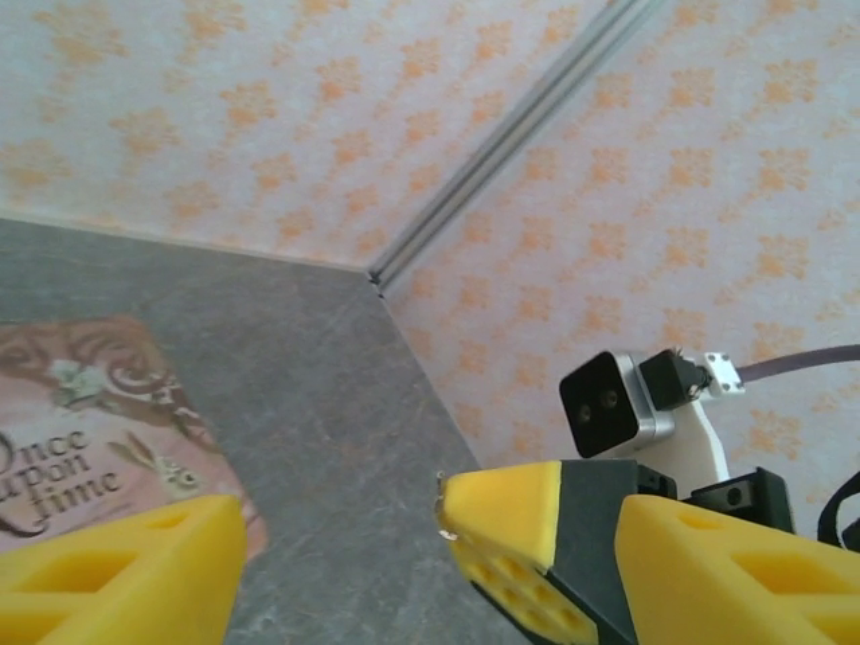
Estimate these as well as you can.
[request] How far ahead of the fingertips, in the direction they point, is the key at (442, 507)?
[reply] Around 6.1cm
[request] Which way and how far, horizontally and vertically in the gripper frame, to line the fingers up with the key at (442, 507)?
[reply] 0.4cm right and 5.8cm down
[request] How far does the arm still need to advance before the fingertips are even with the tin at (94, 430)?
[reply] Around 15.7cm
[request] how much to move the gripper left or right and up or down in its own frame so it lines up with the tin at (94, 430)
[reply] 18.1cm left and 10.3cm down
